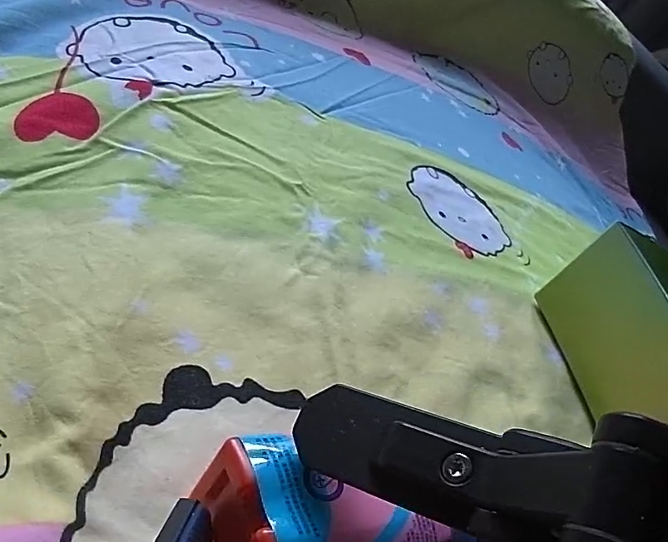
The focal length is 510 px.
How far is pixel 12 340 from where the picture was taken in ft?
0.455

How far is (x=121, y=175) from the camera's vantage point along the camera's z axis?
0.673 ft

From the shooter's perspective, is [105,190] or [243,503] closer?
[243,503]

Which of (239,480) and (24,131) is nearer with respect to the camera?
(239,480)

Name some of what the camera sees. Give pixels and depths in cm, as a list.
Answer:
- open green box (631, 325): 23.2 cm
- cartoon bedsheet (174, 225): 20.1 cm
- orange cap (239, 540): 9.7 cm

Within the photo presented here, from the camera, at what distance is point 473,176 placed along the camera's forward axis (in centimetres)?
36.6

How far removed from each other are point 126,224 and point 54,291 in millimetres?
43

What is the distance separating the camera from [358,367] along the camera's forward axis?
0.195m

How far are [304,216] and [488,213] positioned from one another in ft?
0.503

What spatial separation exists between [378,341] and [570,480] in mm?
156

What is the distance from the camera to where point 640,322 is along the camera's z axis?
0.229 meters

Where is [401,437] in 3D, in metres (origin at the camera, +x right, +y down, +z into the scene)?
(0.012, 0.029, 0.086)

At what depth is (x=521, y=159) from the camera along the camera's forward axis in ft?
1.472

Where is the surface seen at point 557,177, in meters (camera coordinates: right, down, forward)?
(0.223, -0.103, 0.482)

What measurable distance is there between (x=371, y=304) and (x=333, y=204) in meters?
0.063

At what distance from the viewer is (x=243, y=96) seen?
28.7 centimetres

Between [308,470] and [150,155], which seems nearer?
[308,470]

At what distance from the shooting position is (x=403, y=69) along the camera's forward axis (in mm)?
456
